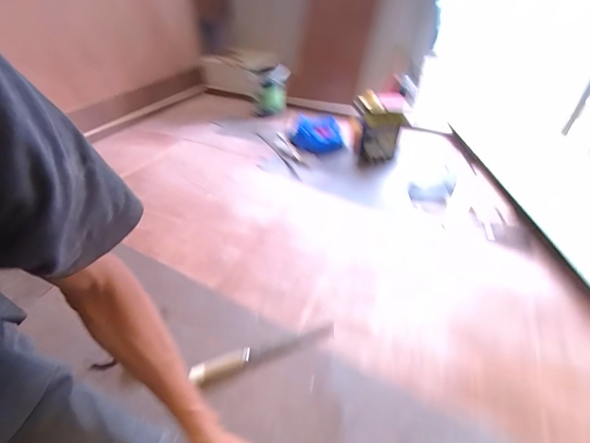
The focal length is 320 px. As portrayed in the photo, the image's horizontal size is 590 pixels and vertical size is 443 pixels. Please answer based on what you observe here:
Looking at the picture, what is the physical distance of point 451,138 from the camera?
148.1 centimetres

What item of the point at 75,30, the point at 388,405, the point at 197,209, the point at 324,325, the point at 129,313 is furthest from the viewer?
the point at 75,30

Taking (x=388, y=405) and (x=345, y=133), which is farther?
(x=345, y=133)

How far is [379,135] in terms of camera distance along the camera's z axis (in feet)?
3.91

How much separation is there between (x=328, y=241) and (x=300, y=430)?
0.52 meters

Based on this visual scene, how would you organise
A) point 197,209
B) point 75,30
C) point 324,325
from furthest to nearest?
point 75,30 → point 197,209 → point 324,325

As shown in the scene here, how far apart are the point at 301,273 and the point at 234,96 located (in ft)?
4.98

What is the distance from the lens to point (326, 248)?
95.2cm

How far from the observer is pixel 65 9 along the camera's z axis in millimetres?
1253

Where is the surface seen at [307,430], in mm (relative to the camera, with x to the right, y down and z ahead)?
(23, 386, 586)

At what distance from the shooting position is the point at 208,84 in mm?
2109

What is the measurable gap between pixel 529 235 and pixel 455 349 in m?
0.49

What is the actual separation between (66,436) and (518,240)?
1.10m

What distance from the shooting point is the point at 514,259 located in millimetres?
879

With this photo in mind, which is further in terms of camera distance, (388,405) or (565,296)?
(565,296)

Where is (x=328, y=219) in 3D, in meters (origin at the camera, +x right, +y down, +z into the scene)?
(0.113, -0.008, 1.065)

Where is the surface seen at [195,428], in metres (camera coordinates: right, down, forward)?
(-0.122, 0.253, 0.388)

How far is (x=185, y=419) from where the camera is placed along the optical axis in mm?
388

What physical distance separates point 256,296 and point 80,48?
1.34 metres

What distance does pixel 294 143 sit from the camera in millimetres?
1405

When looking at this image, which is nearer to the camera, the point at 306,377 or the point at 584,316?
the point at 306,377

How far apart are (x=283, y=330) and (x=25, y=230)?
1.862ft

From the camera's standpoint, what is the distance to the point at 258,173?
1.26 metres
